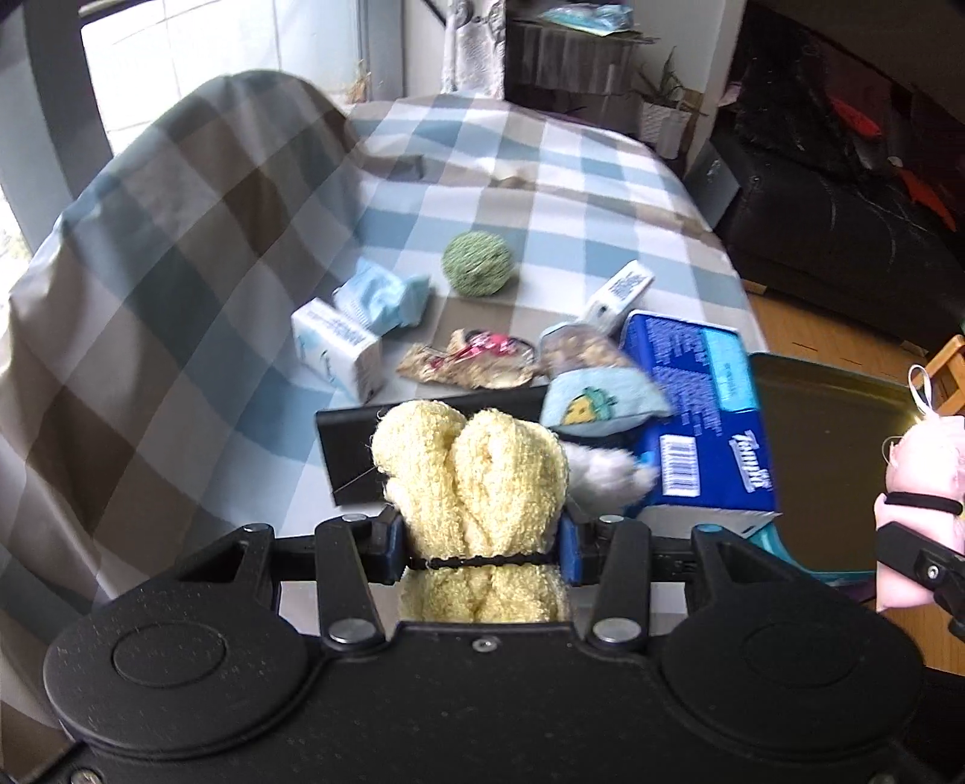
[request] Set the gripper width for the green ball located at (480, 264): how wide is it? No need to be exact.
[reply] About 6 centimetres, judging by the image.
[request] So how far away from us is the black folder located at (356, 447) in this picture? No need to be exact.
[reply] That's 27 centimetres.
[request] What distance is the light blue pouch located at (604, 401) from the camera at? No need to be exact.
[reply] About 25 centimetres.
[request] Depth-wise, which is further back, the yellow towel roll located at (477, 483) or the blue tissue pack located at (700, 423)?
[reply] My answer is the blue tissue pack.
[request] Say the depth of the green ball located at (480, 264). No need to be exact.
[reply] The camera is 37 centimetres from the green ball located at (480, 264).
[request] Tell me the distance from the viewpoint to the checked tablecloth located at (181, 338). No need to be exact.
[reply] I'd say 24 centimetres.
